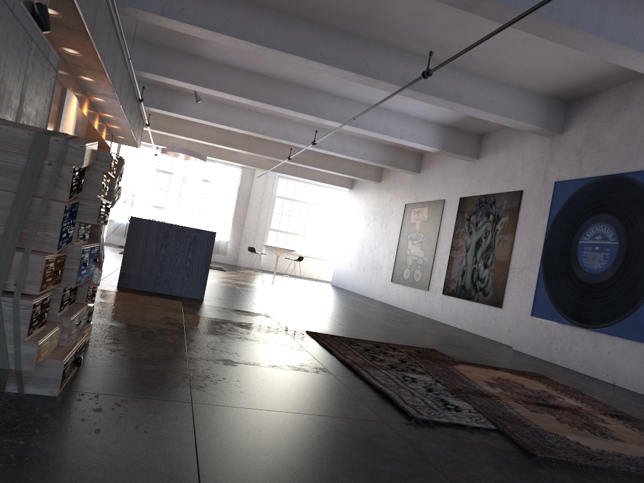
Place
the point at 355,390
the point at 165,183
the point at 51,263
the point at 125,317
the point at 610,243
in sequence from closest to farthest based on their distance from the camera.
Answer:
the point at 51,263, the point at 355,390, the point at 125,317, the point at 610,243, the point at 165,183

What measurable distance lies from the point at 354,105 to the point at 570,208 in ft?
15.0

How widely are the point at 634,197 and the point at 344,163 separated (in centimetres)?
1053

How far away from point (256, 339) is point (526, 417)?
2.53 m

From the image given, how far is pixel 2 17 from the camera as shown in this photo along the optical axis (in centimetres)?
331

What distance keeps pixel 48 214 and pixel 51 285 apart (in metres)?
0.35

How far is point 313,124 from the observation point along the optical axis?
1331 centimetres

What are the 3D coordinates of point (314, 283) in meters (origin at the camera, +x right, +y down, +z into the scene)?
(-1.01, 0.99, 18.24)

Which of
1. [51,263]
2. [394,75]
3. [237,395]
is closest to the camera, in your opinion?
[51,263]

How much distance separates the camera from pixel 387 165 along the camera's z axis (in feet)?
46.1

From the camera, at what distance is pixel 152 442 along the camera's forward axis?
7.52 ft

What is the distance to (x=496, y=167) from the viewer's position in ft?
35.4

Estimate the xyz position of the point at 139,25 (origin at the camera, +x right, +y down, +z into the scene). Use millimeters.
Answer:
(-3258, -3610, 8809)

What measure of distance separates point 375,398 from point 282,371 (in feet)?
2.46

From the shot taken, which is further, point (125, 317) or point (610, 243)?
point (610, 243)

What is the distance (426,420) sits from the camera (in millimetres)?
3362

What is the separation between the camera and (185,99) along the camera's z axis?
12.6 m

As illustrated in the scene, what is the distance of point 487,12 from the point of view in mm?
5324

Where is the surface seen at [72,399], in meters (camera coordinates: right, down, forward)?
(-1.30, 0.69, 2.64)

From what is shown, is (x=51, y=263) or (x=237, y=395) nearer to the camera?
(x=51, y=263)

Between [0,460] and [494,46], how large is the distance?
700 cm

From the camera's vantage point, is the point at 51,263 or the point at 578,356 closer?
the point at 51,263

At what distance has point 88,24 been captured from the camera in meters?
5.60
